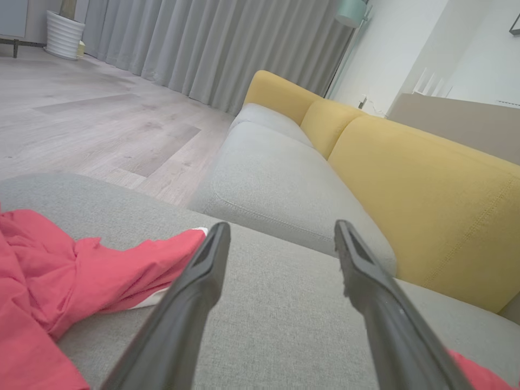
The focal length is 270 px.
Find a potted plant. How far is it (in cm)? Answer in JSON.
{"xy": [64, 28], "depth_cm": 240.9}
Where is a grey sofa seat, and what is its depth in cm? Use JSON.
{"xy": [286, 333], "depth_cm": 27.0}
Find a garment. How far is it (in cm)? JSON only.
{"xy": [23, 279], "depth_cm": 17.8}
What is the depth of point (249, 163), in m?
0.798
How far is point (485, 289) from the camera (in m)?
0.677
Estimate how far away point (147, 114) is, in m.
2.046
